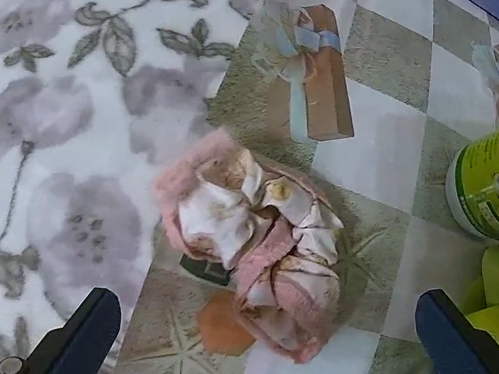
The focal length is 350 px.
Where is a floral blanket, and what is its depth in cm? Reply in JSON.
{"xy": [27, 73], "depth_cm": 16.4}
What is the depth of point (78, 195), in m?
0.155
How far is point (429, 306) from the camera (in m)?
0.098
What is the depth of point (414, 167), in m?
0.189
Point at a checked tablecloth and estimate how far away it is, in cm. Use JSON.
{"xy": [388, 119], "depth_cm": 19.4}
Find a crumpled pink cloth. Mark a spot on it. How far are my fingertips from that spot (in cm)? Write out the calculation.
Where the fingertips would meet: at (265, 283), depth ≈ 13.1 cm
Crumpled pink cloth: at (253, 242), depth ≈ 13.8 cm
Ahead = object depth - fingertip depth = 13.8 - 13.1 = 0.7 cm
Right of the fingertips ≈ -0.4 cm
Down from the fingertips ≈ -1.5 cm
Distance = sqrt(ahead^2 + right^2 + down^2) = sqrt(0.7^2 + (-0.4)^2 + (-1.5)^2) = 1.7 cm
